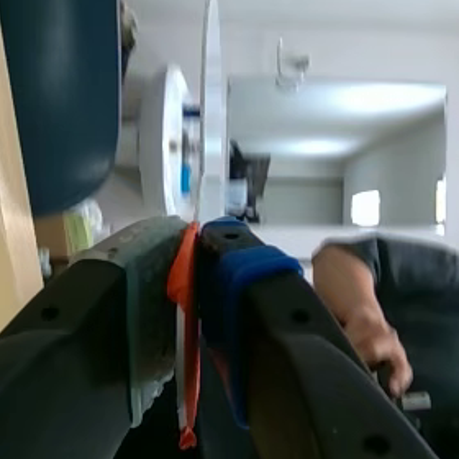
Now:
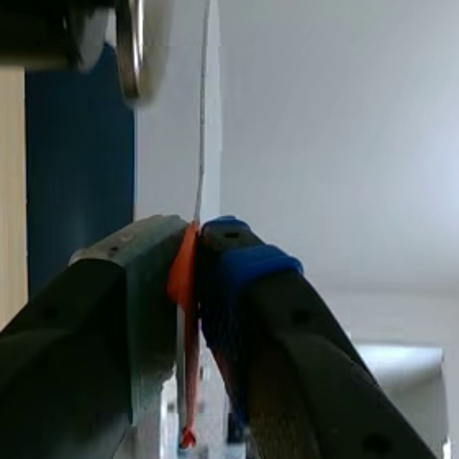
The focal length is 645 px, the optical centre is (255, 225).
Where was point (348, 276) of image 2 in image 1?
[352, 13]
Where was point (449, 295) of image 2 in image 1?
[458, 34]
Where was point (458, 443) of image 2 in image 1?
[452, 182]
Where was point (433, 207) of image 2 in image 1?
out of view
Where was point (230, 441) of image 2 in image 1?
[231, 181]
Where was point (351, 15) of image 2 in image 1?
out of view
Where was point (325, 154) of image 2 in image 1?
out of view
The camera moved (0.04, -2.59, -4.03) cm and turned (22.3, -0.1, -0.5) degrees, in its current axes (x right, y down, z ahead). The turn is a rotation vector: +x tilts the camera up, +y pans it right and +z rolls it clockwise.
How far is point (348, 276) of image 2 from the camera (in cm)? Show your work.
Match in image 1: (352, 13)
Lens distortion: small
Without the rotation = (352, 13) rotated by (-22.3, 0.1, 0.5) degrees = (349, 272)
Shift in y = 272 - 276 = -4 px, too small to triangulate
Depth ≈ 263.7 cm
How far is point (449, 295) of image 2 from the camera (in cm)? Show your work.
Match in image 1: (458, 34)
Lens distortion: small
Without the rotation = (458, 34) rotated by (-22.3, 0.1, 0.5) degrees = (452, 292)
Shift in x = 452 - 449 = 3 px, too small to triangulate
Depth ≈ 278.6 cm
